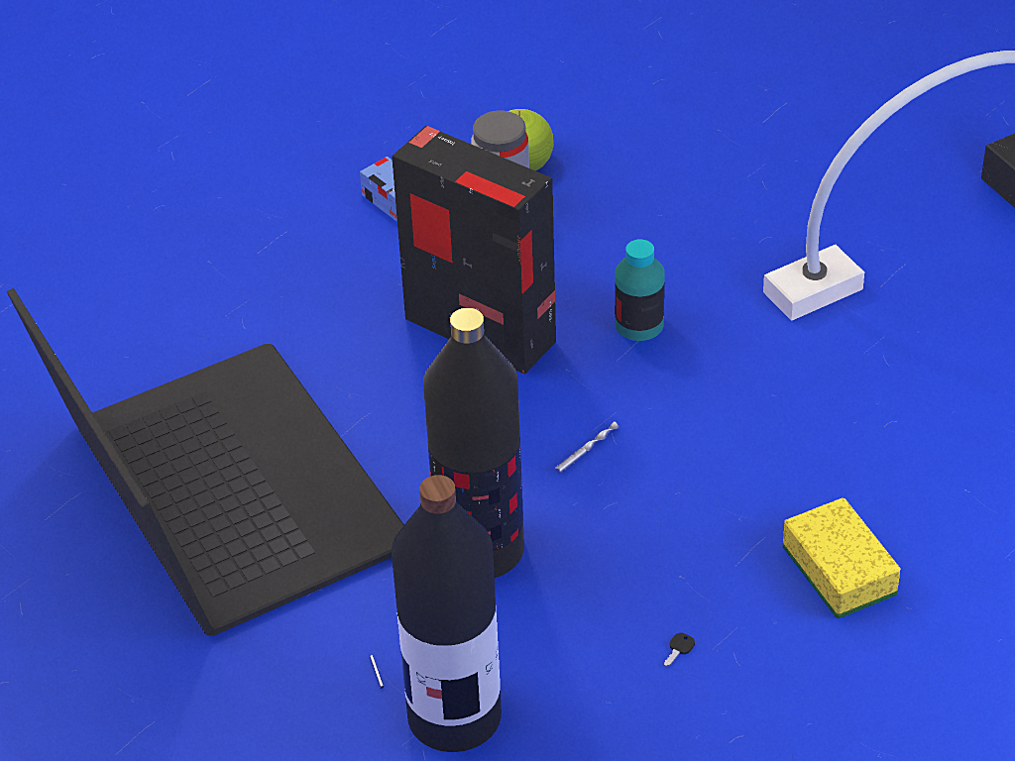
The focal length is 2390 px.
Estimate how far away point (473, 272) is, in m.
2.50
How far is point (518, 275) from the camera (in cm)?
245.5
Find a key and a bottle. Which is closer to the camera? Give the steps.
Key: at (679, 646), depth ≈ 228.0 cm
Bottle: at (447, 621), depth ≈ 207.2 cm
Depths: 207.2 < 228.0
Closer to the camera: bottle
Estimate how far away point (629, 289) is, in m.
2.54
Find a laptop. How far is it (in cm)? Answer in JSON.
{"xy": [235, 483], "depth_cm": 243.6}
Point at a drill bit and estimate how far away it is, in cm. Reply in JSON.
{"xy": [585, 449], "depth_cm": 246.2}
